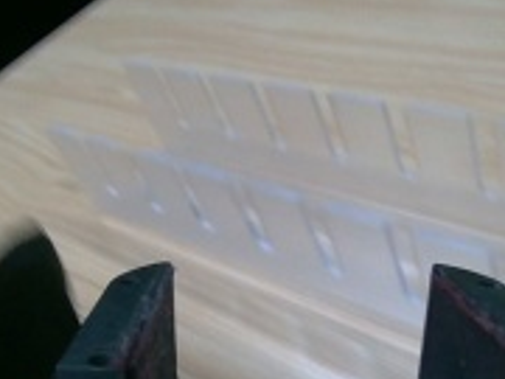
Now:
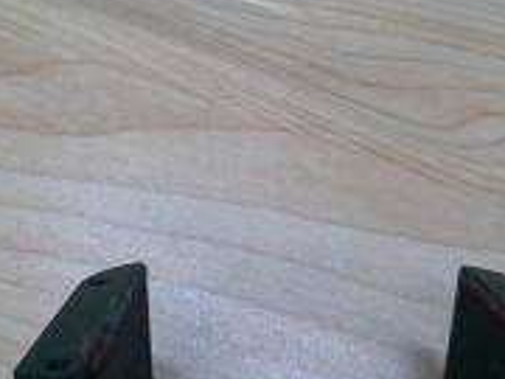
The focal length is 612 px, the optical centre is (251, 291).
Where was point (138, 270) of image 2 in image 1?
on the gripper
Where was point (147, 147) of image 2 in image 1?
out of view
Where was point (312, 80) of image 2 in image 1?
out of view
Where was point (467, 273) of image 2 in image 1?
on the gripper
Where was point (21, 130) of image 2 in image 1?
out of view
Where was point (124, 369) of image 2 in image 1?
on the gripper
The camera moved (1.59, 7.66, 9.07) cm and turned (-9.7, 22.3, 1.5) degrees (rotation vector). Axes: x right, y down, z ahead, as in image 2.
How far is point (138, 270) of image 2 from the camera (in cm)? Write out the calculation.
Match in image 1: it moves with the camera, so can't triangulate
Depth: about 9.3 cm
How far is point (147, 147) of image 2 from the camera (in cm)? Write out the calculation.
Match in image 1: out of view, so can't triangulate
Depth: about 13.7 cm
